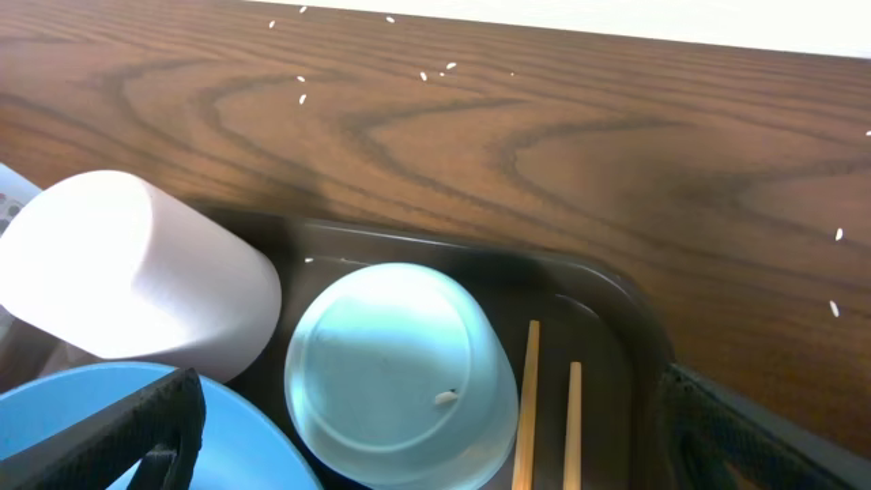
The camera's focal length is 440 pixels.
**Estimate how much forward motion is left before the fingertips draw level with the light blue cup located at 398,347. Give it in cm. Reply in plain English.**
To be level with the light blue cup located at 398,347, the gripper must still advance 2.2 cm.

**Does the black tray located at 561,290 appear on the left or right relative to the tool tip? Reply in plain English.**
With respect to the fingers, the black tray located at 561,290 is located on the right.

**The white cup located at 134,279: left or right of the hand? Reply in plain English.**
Measured against the claw, the white cup located at 134,279 lies left.

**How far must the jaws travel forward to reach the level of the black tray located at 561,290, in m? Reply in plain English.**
The forward distance from the fingertips along the tool axis to the black tray located at 561,290 is 0.101 m.

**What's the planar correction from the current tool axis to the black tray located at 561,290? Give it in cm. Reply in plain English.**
Aligning the claw with the black tray located at 561,290 in the gripper's frame takes 5.8 cm right and 3.1 cm down.

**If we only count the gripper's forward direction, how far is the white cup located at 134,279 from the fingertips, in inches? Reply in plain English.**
The axial distance from the jaws to the white cup located at 134,279 is 2.0 in.

